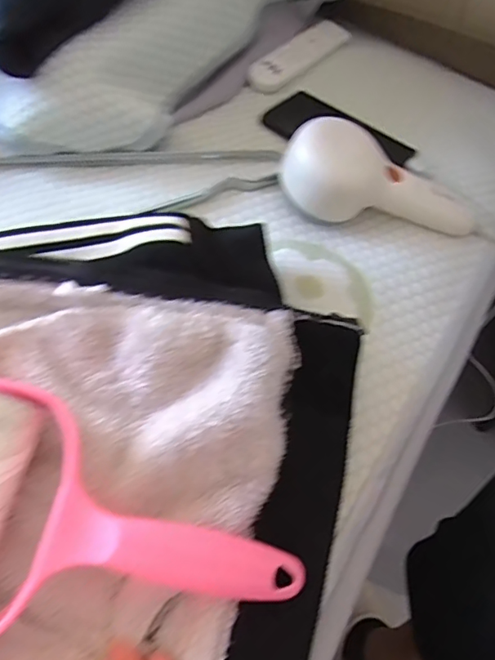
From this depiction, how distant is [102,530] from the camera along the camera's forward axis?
22.4cm

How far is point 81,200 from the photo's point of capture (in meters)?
0.423

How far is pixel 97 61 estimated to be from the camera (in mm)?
415

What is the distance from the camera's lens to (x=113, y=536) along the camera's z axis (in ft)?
0.736

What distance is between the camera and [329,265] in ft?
1.323

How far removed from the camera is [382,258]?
0.414 meters

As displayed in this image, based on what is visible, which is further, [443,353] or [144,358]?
[443,353]

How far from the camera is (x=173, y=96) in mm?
490

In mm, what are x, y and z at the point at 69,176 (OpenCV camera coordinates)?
(-156, -135, 443)

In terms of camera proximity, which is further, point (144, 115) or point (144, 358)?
point (144, 115)

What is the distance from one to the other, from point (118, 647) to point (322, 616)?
106 mm

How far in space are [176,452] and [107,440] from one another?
0.126 ft

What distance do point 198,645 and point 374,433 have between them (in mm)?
162

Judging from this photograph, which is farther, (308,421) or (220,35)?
(220,35)

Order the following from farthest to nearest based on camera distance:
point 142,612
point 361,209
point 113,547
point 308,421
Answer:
point 361,209, point 308,421, point 142,612, point 113,547

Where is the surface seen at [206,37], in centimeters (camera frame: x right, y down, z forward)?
(-4.1, -29.0, 50.1)

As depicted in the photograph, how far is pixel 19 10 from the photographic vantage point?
0.377 metres

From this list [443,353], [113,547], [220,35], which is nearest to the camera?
[113,547]

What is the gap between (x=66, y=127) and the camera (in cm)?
42.3

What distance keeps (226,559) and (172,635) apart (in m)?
0.045

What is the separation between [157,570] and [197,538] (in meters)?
0.024

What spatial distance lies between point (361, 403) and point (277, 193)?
7.96 inches

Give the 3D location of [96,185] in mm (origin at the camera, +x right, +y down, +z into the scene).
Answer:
(-129, -124, 435)
